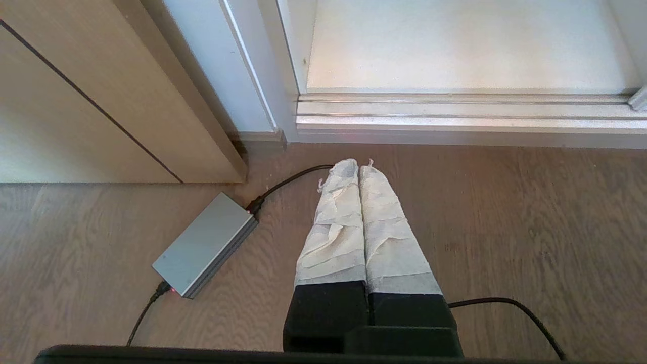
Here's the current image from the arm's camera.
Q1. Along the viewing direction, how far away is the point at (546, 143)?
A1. around 77cm

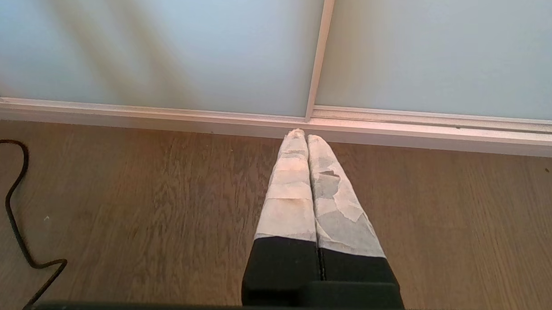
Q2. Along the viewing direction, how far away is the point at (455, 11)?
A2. around 44cm

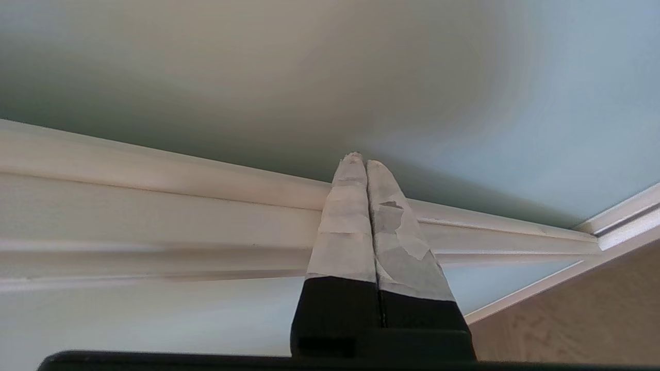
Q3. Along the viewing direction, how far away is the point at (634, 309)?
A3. around 49cm

